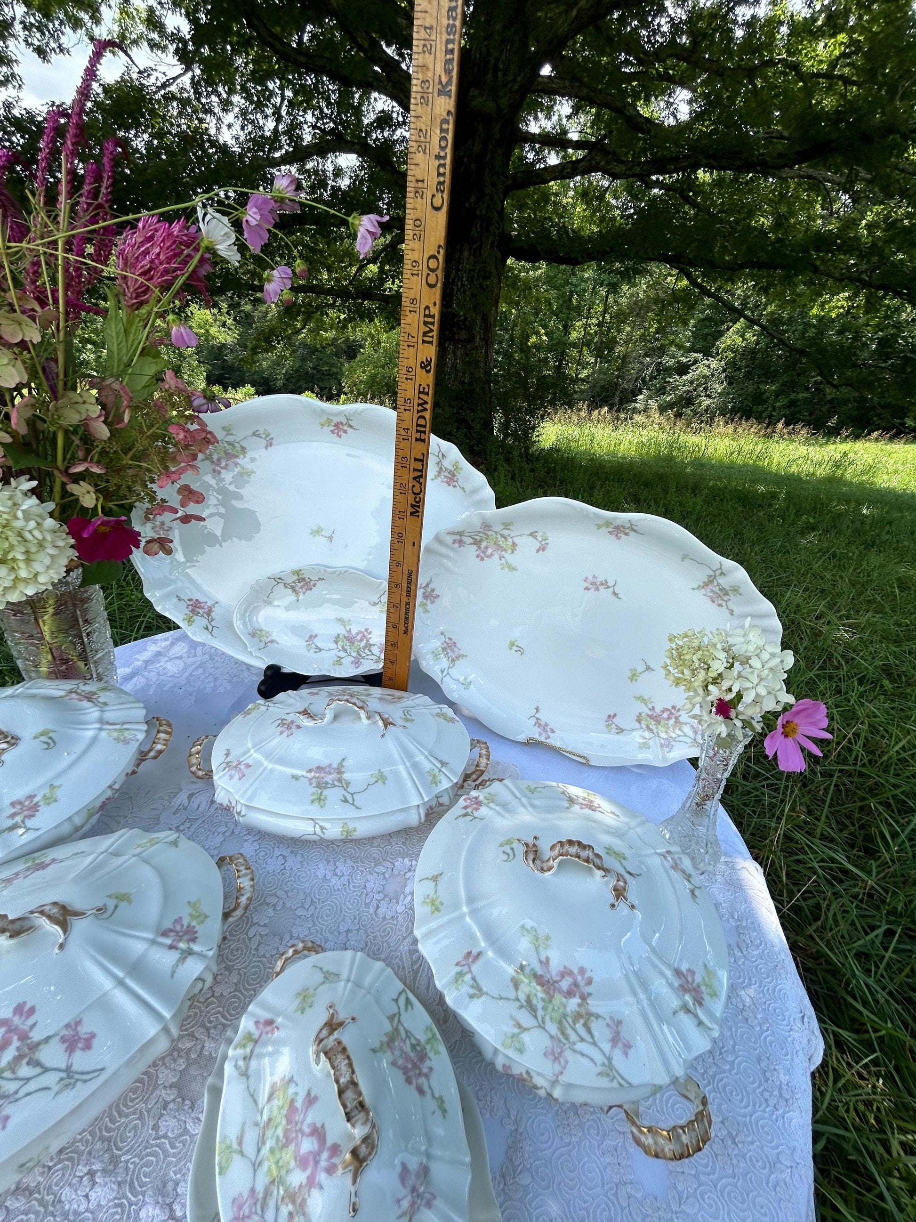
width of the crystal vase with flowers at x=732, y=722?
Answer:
11.6cm or so.
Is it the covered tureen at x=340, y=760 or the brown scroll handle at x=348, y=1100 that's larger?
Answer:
The covered tureen is bigger.
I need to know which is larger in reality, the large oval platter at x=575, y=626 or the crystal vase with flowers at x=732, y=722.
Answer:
It's the large oval platter.
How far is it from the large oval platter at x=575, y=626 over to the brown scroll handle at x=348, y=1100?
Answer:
Looks like 50.3cm.
